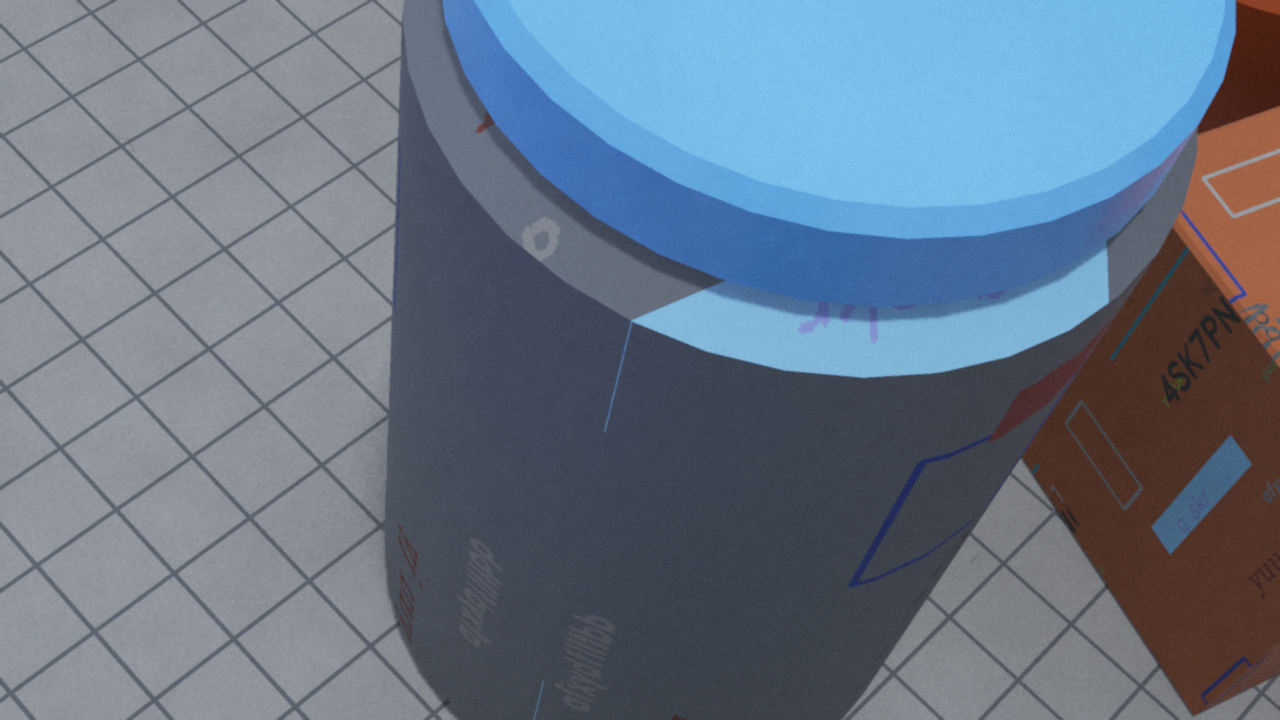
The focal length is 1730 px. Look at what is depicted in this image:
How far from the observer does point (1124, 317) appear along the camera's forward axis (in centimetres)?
28.2

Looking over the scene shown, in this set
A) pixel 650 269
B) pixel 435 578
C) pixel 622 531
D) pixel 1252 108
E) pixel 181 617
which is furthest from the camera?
pixel 1252 108

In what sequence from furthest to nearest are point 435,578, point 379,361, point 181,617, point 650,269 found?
point 379,361 → point 181,617 → point 435,578 → point 650,269

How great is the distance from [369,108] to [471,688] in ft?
0.434

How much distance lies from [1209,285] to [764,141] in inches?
5.04

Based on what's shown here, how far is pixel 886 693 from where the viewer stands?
29.5 cm

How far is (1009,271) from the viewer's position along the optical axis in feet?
0.541

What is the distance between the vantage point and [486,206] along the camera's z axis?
0.173m

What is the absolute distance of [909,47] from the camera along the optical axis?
0.165 metres

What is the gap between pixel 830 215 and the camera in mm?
154

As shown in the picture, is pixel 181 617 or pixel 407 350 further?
pixel 181 617

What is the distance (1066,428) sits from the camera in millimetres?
307

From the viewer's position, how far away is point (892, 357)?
16.9 cm

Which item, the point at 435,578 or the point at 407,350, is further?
the point at 435,578

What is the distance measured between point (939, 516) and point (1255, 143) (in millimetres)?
105

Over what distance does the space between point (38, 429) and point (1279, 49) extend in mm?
241

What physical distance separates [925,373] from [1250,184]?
0.123 meters

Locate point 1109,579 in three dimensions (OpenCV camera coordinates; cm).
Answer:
(8.4, 3.9, 31.0)

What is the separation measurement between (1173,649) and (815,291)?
166 mm

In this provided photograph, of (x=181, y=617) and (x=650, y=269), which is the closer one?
(x=650, y=269)

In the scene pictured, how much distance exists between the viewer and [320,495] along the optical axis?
11.82 inches

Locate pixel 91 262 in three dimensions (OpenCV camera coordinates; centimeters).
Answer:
(-10.1, -1.8, 31.9)

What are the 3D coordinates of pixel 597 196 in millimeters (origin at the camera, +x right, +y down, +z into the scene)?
(-4, -15, 163)
